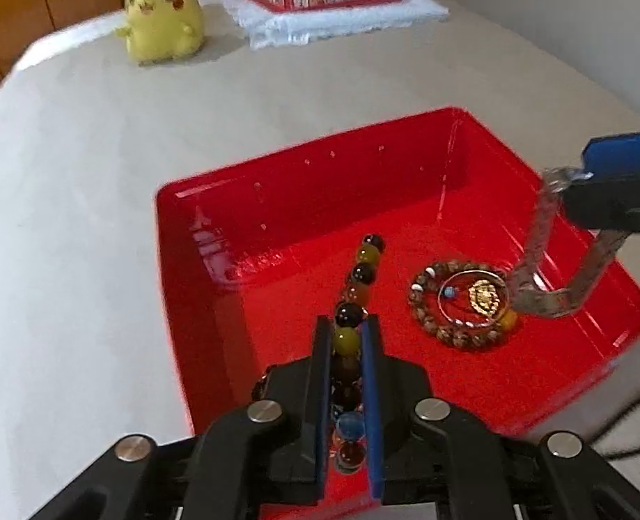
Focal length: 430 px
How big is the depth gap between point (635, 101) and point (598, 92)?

15.5 inches

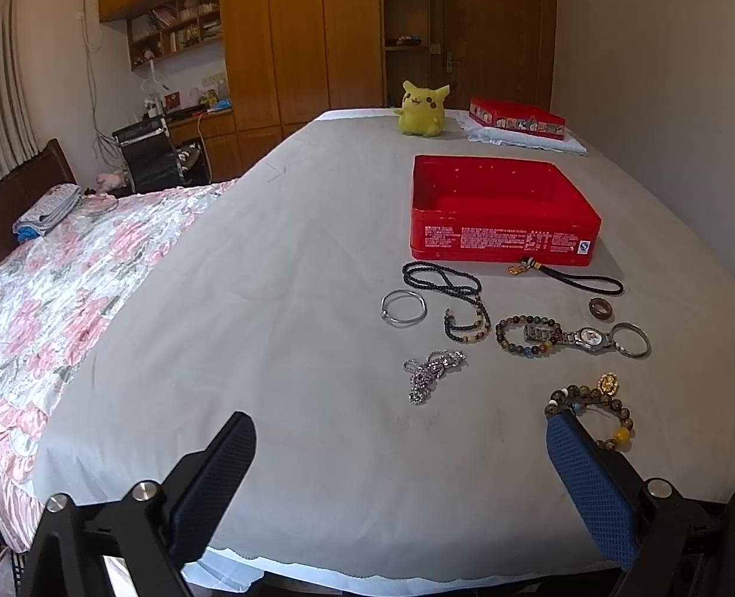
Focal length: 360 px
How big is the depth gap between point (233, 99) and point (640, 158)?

36.3 inches

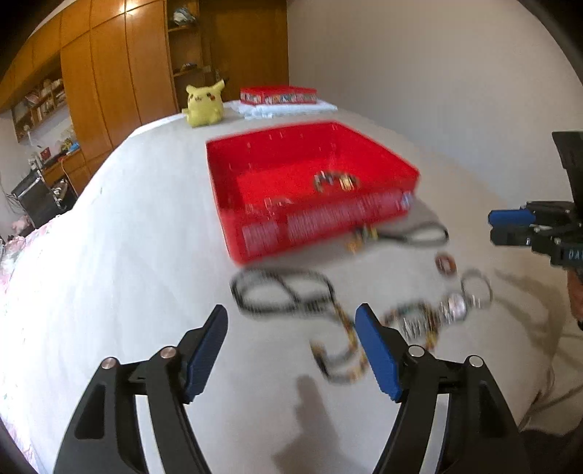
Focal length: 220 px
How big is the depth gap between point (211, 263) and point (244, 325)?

1.9 inches

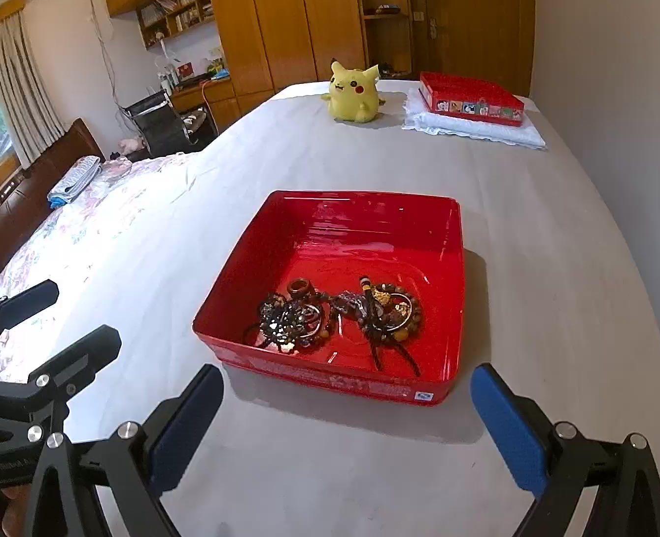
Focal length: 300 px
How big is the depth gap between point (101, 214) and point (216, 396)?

51.5 inches

